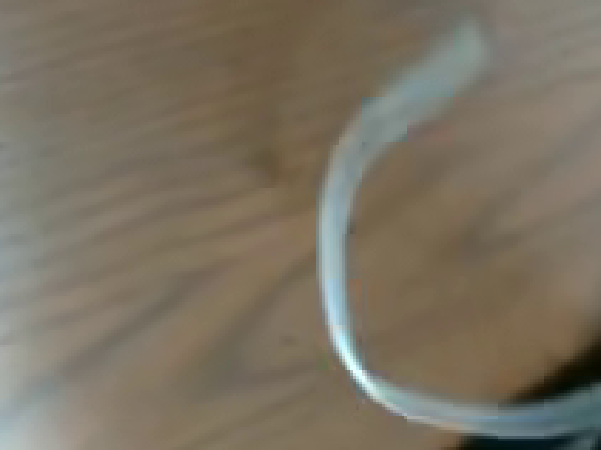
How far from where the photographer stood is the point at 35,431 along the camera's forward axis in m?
0.220

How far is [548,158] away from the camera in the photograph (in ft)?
1.018

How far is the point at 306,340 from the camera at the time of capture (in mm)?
280

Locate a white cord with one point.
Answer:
(337, 274)

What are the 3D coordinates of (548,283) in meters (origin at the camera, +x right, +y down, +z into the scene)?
(0.101, 0.024, 0.381)

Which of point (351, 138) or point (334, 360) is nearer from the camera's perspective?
point (351, 138)

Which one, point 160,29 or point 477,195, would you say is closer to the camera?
point 160,29

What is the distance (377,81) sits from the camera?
8.78 inches

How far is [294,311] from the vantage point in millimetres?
265

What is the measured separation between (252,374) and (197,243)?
2.65 inches

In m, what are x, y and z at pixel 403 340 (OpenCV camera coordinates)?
(0.036, 0.040, 0.324)

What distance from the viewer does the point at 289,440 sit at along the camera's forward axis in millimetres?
315

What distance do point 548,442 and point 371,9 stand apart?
317 mm

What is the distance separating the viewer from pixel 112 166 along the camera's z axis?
18.4 centimetres

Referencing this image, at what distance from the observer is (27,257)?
0.184 metres

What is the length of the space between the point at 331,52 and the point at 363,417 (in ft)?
0.579

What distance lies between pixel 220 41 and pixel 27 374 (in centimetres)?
8.7

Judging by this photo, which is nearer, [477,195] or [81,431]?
[81,431]
